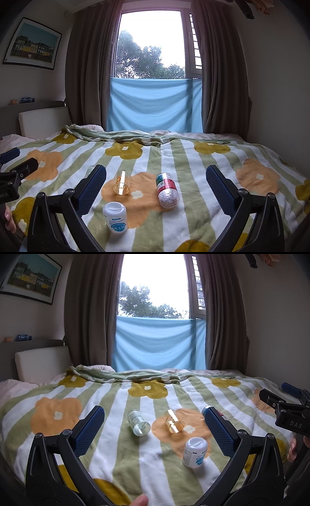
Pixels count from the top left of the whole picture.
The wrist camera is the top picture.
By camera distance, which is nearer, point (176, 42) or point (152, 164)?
point (152, 164)

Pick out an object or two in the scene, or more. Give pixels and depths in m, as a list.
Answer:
- red-labelled bottle [167,187]: 0.341 m
- white jar [115,217]: 0.217 m

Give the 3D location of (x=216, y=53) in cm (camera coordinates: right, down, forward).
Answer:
(64.8, -83.3, 91.8)

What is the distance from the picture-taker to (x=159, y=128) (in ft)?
4.393

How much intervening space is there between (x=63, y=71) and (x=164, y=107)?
1.364m

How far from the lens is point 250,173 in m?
0.416

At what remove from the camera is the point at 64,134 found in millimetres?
787

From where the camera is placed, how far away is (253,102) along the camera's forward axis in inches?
36.38

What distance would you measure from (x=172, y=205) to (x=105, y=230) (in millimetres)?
211

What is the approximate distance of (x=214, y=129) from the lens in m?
1.139

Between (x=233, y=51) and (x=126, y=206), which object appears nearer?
(x=126, y=206)

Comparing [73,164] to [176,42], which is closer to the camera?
[73,164]

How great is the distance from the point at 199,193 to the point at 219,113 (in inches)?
38.58

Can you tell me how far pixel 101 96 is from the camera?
1115 millimetres

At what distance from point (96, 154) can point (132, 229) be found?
524mm

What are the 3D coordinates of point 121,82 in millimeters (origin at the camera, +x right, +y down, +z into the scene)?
(-380, -571, 1228)

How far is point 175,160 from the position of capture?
60.8cm

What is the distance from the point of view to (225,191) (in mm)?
73
